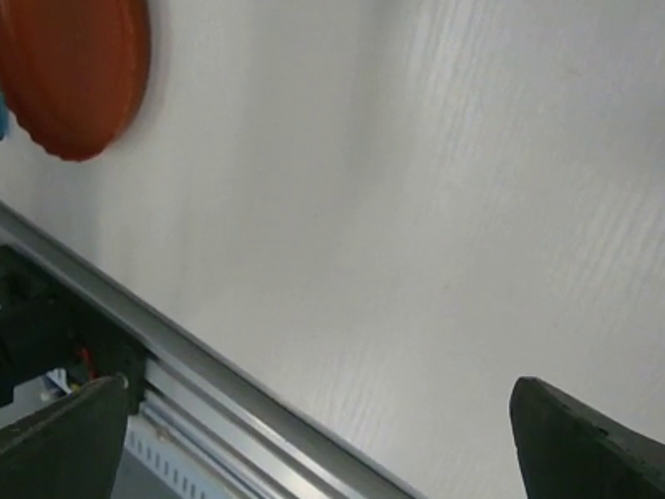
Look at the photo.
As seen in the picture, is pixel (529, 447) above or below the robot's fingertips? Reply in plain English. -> Pixel (529, 447) appears below the robot's fingertips in the picture.
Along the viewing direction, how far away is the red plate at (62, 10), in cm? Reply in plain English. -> Roughly 42.0 centimetres from the viewpoint.
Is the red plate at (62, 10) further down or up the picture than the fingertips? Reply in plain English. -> In the picture, the red plate at (62, 10) appears further up.
